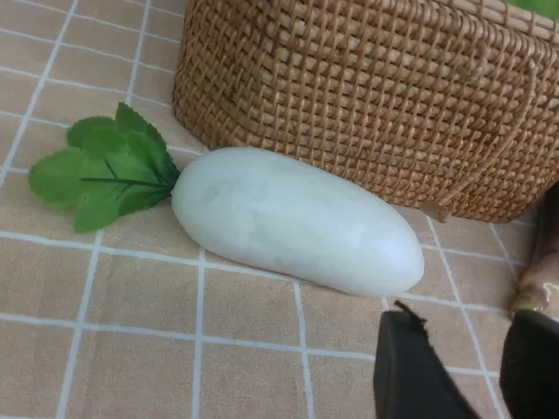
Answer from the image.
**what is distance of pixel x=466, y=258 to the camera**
0.323 m.

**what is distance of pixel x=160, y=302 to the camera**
0.226 m.

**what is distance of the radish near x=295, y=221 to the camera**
0.224 m.

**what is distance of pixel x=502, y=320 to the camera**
0.295 m.

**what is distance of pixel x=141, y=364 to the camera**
0.204 m.

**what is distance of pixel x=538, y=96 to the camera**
0.284 m.

